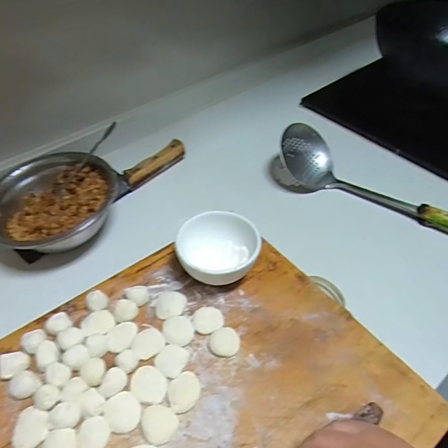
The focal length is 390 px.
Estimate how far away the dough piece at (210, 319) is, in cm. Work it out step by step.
Edge pixels: (191, 320), (224, 320)
Actual size ≈ 3.6 cm
Size in pixels = 224 − 191 = 33 px
Depth = focal length × actual size / size in pixels = 390 × 3.6 / 33 = 42.5 cm
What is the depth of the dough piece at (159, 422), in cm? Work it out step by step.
Edge pixels: (159, 404), (159, 445)
Actual size ≈ 3.8 cm
Size in pixels = 445 − 404 = 41 px
Depth = focal length × actual size / size in pixels = 390 × 3.8 / 41 = 36.1 cm
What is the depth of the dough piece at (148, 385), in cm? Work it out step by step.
Edge pixels: (149, 365), (149, 404)
Actual size ≈ 3.9 cm
Size in pixels = 404 − 365 = 39 px
Depth = focal length × actual size / size in pixels = 390 × 3.9 / 39 = 39.0 cm
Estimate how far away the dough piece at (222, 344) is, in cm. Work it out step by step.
Edge pixels: (208, 342), (240, 342)
Actual size ≈ 3.5 cm
Size in pixels = 240 − 208 = 32 px
Depth = focal length × actual size / size in pixels = 390 × 3.5 / 32 = 42.7 cm
